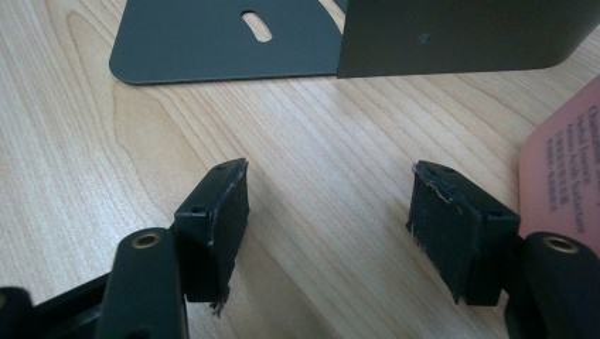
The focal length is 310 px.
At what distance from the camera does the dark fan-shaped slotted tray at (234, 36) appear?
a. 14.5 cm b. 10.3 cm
a.
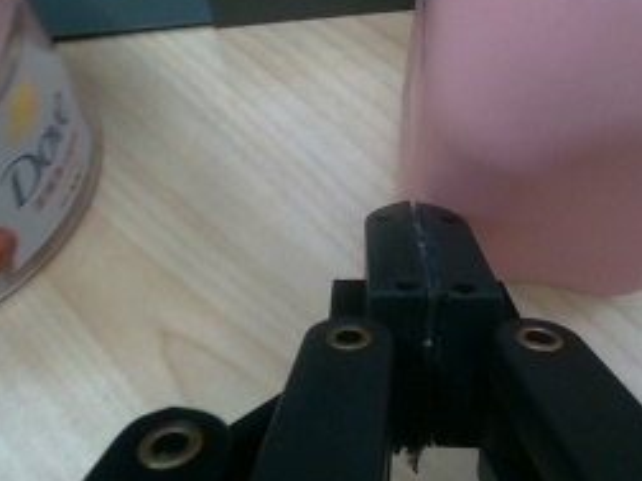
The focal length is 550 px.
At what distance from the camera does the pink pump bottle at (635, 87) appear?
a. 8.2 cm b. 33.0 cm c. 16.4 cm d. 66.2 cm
a.
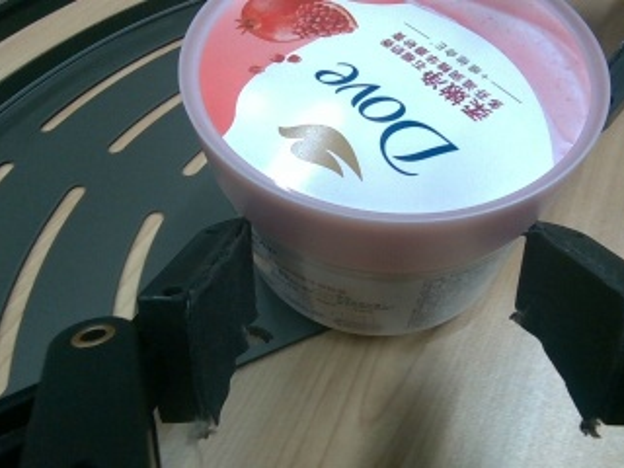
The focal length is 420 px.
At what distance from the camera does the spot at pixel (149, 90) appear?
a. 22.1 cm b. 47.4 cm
a.
